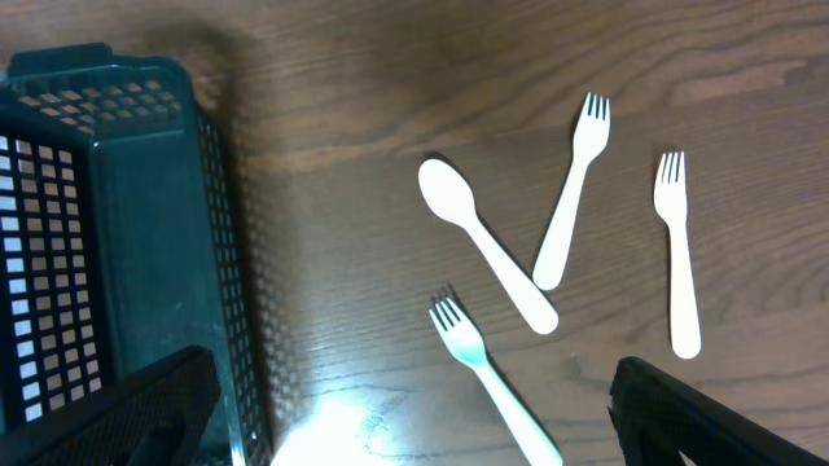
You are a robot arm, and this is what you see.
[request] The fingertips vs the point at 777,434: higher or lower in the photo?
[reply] Higher.
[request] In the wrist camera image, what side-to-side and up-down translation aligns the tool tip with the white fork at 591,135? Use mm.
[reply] Right: 138 millimeters; up: 4 millimeters.
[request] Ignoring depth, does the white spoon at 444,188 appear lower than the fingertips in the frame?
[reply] No.
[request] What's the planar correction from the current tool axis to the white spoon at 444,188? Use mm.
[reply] Right: 24 millimeters; down: 31 millimeters.
